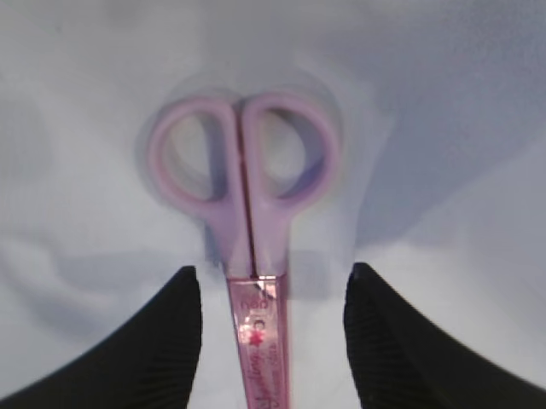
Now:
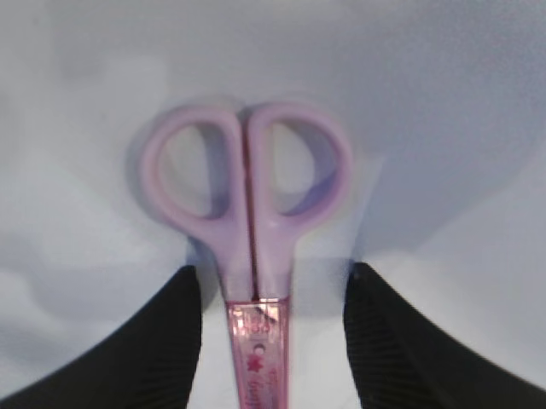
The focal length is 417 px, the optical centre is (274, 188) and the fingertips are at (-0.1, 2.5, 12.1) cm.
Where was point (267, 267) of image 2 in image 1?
[264, 246]
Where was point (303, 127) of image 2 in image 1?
[292, 116]
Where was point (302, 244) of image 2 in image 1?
[296, 224]
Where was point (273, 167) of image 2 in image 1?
[266, 153]
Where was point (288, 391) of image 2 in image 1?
[289, 375]
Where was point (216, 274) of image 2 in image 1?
[217, 253]
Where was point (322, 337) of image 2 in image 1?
[319, 317]
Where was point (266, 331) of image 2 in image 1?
[265, 306]
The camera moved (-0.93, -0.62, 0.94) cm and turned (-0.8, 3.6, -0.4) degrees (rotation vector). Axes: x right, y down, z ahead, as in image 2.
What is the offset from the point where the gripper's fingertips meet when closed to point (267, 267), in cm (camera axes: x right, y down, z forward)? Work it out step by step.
Same point in image 1: (264, 246)
Lens distortion: small
Without the rotation = (264, 246) rotated by (0.8, -3.6, 0.4) degrees = (237, 240)
Parallax in x = 237 - 267 = -30 px
Pixels from centre = 237 - 274 = -37 px
Depth = (focal length * move right - pixels from centre * move ahead) / parallax = (417 * (-0.93) - (-37) * 0.94) / (-30) = (-387.81 - (-34.78)) / (-30) = -353.03 / (-30) = 11.8 cm
Right of the camera = (x - centre x) * depth / focal length = (267 - 274) * 11.8 / 417 = -0.2 cm
Down from the camera = (y - centre y) * depth / focal length = (267 - 188) * 11.8 / 417 = 2.2 cm
From the fingertips = (right, down, depth) - fingertips = (-0.2, 2.2, 11.8) - (-0.1, 2.5, 12.1) = (-0.1, -0.3, -0.3) cm
Between the fingers? yes
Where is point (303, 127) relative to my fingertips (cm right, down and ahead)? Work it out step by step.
Same point in image 1: (292, 116)
Lens distortion: small
Without the rotation = (292, 116) rotated by (0.8, -3.6, 0.4) degrees = (266, 110)
Parallax in x = 266 - 303 = -37 px
Pixels from centre = 266 - 274 = -8 px
Depth = (focal length * move right - pixels from centre * move ahead) / parallax = (417 * (-0.93) - (-8) * 0.94) / (-37) = (-387.81 - (-7.52)) / (-37) = -380.29 / (-37) = 10.3 cm
Right of the camera = (x - centre x) * depth / focal length = (303 - 274) * 10.3 / 417 = 0.7 cm
Down from the camera = (y - centre y) * depth / focal length = (127 - 188) * 10.3 / 417 = -1.5 cm
From the fingertips = (right, down, depth) - fingertips = (0.7, -1.5, 10.3) - (-0.1, 2.5, 12.1) = (0.8, -4.0, -1.8) cm
Between the fingers? no
